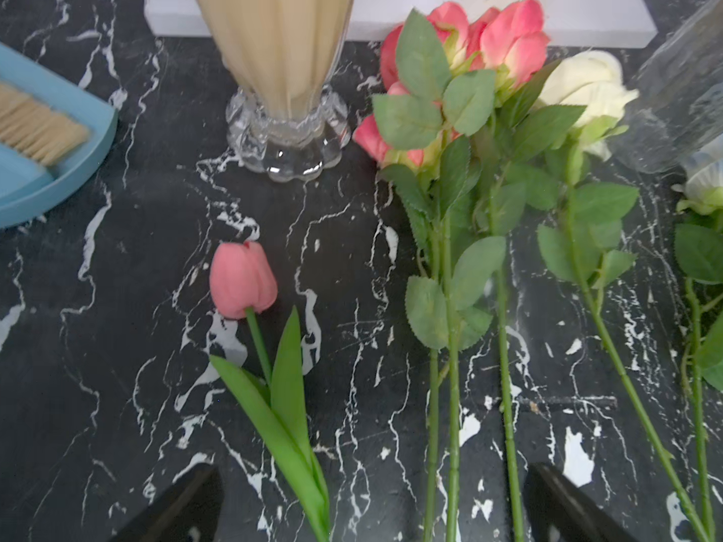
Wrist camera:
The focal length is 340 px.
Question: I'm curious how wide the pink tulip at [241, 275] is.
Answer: about 1.4 inches

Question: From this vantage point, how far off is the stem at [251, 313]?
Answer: about 7.9 inches

